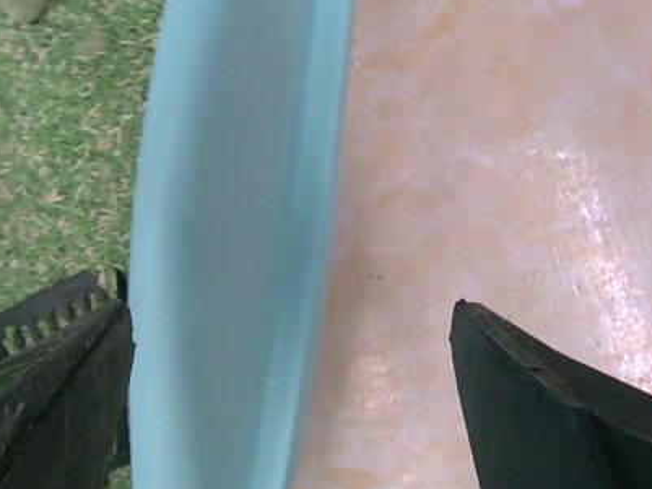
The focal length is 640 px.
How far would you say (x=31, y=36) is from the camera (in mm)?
322

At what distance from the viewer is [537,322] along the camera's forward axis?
0.312 m

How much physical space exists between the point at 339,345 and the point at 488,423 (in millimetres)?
210

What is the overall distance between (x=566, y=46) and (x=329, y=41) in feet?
0.418

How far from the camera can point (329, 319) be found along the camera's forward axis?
33.0 cm

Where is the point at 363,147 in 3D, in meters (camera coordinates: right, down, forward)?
(0.019, -0.049, 0.322)

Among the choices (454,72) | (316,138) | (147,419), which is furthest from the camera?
(454,72)

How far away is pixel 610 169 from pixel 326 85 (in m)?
0.147

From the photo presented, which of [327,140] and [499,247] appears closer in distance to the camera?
[327,140]

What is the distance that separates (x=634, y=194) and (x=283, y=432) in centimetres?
19.7

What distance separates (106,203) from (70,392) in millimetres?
243

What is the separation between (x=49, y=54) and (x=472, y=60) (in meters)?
0.215

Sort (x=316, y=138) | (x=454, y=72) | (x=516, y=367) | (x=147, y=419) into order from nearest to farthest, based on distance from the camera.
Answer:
(x=516, y=367)
(x=147, y=419)
(x=316, y=138)
(x=454, y=72)

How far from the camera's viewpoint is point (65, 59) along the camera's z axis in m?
0.322

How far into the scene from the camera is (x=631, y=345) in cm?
30.4

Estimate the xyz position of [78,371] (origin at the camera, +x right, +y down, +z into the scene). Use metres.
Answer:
(-0.043, 0.022, 0.111)

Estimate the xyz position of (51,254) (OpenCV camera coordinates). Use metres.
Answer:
(-0.151, 0.005, 0.347)

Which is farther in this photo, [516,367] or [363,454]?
[363,454]

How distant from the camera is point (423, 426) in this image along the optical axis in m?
0.324

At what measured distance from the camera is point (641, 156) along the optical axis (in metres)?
0.299

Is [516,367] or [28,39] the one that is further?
[28,39]

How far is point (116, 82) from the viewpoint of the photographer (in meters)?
0.322

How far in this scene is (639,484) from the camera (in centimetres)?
7.0
